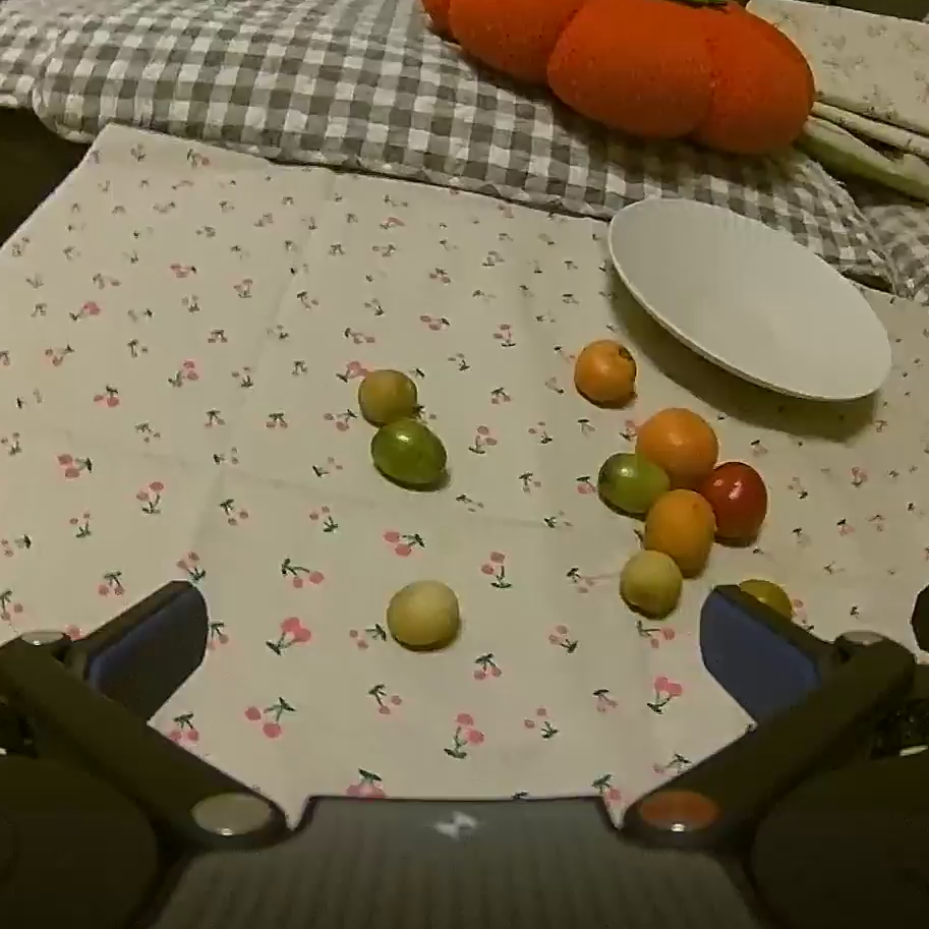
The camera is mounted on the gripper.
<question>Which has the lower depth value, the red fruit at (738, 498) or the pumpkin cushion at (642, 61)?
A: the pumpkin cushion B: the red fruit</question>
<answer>B</answer>
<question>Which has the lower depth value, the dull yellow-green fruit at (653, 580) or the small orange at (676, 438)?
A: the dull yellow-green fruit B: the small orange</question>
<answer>A</answer>
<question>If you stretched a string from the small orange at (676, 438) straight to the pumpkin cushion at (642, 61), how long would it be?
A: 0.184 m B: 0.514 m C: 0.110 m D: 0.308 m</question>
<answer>D</answer>
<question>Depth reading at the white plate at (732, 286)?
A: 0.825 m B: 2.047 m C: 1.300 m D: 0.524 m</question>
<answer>D</answer>
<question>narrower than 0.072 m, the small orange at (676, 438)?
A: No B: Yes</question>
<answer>B</answer>
